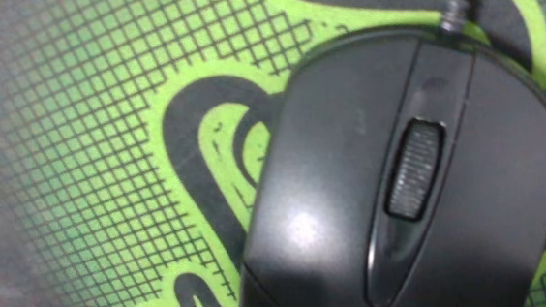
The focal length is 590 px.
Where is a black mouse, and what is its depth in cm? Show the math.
Position in the image: (319, 208)
Edge pixels: (255, 204), (535, 272)
Size in the image = √((535 − 255)² + (272 − 204)²) = 288 px
Actual size ≈ 5.7 cm
Depth = focal length × actual size ÷ size in the image = 590 × 5.7 ÷ 288 = 11.7 cm
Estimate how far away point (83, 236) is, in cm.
16.0
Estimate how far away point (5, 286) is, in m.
0.171
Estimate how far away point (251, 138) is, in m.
0.140
